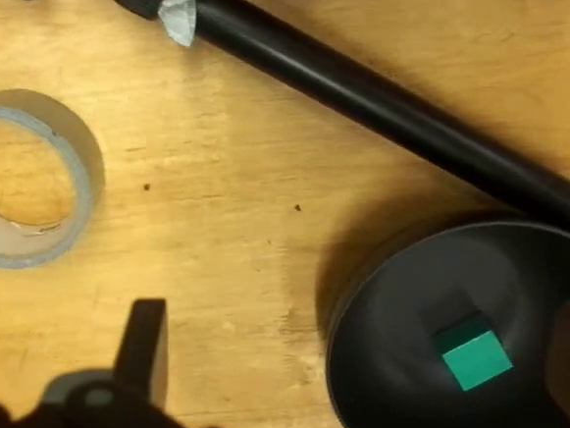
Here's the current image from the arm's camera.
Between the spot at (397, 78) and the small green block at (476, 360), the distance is 7.0 inches.
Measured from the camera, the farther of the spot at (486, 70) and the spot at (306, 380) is the spot at (306, 380).
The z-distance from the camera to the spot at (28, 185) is 16.7 inches.
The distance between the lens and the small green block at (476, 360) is 17.8 inches.
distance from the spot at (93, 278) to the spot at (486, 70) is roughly 10.5 inches
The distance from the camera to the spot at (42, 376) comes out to 18.6 inches.
